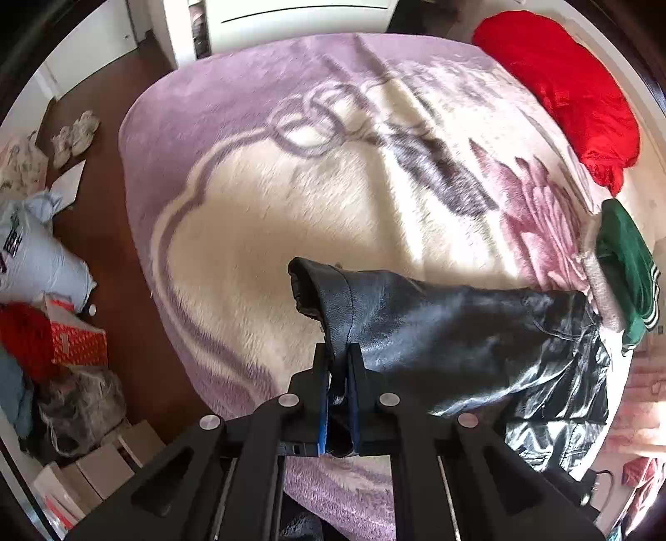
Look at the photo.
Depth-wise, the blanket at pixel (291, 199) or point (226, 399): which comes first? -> Point (226, 399)
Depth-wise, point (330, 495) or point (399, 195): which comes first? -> Point (330, 495)
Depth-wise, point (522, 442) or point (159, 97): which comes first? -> Point (522, 442)
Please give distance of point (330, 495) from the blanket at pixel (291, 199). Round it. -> Roughly 0.30 m
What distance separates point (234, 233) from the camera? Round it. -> Roughly 0.23 m
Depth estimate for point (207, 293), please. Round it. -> Roughly 0.21 m
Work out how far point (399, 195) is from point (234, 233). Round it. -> Roughly 0.18 m
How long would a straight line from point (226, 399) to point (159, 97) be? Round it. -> Roughly 0.43 m
